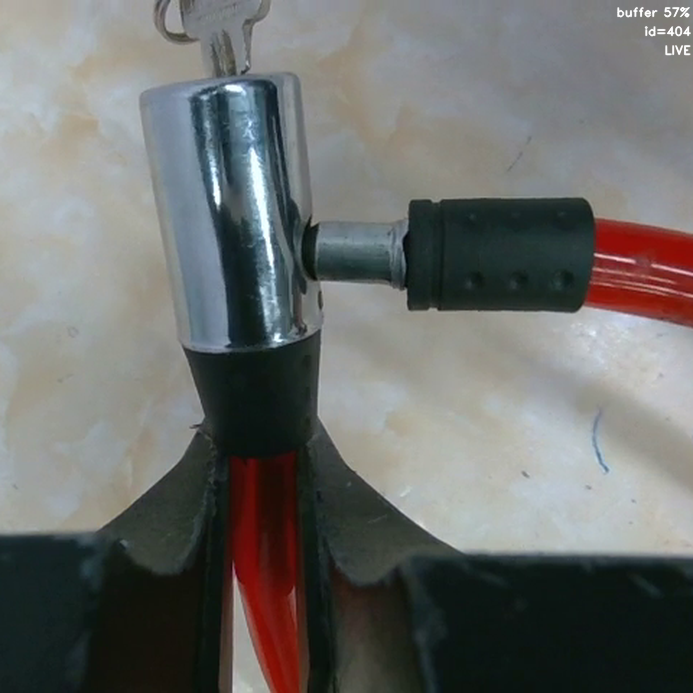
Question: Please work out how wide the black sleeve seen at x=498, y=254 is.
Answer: ~16 millimetres

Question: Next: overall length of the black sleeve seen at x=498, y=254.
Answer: ~26 millimetres

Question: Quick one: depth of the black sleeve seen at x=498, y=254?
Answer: ~90 millimetres

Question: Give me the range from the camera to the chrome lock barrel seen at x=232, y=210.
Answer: ~91 millimetres

